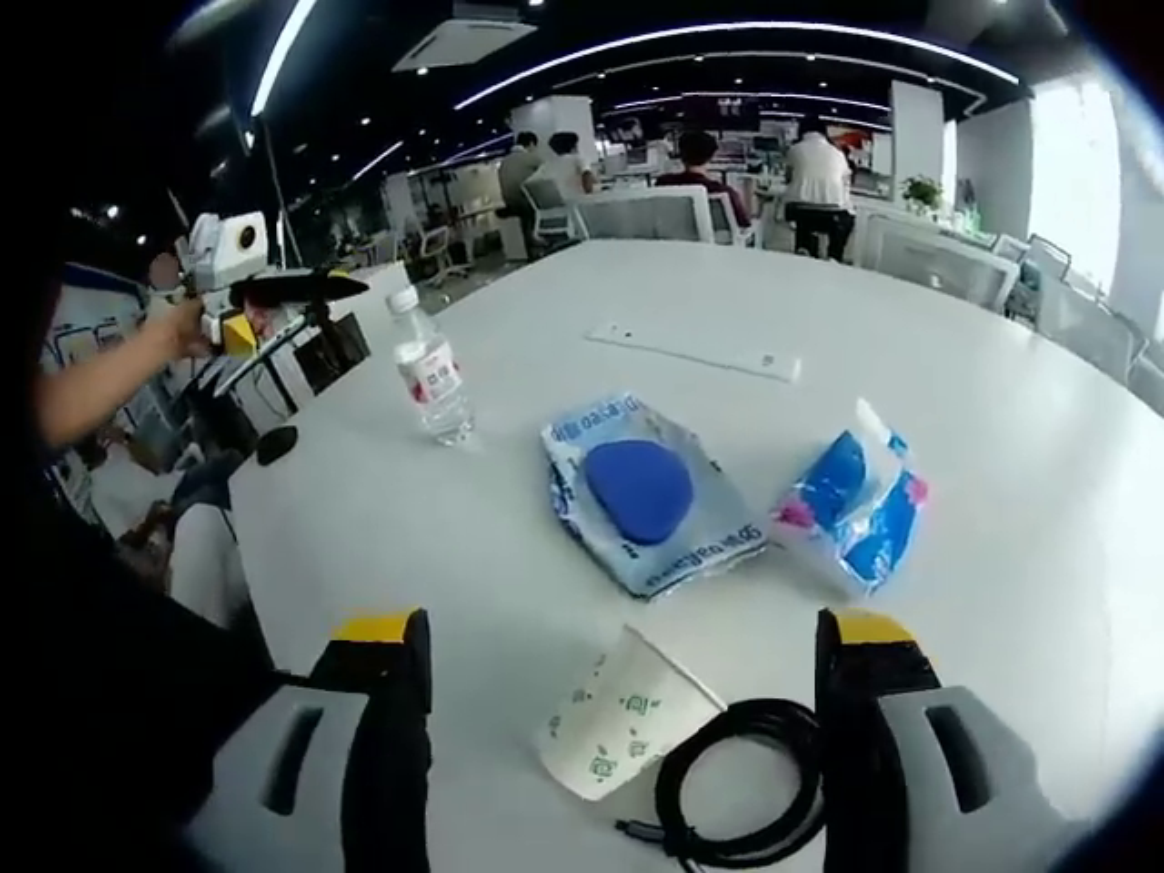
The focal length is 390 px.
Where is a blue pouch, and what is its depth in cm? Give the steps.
Position in the image: (646, 497)
Edge pixels: (604, 510), (680, 460)
Size in pixels = √((680 − 604)² + (510 − 460)²) = 91 px
Physical size ≈ 7.7 cm
Depth = focal length × physical size ÷ size in pixels = 390 × 7.7 ÷ 91 = 33.0 cm
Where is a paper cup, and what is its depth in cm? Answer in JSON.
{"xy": [615, 715], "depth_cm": 14.0}
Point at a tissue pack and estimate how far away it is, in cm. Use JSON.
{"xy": [852, 513], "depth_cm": 21.5}
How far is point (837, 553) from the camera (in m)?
0.210
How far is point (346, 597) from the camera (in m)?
0.271
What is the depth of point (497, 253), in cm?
422.8
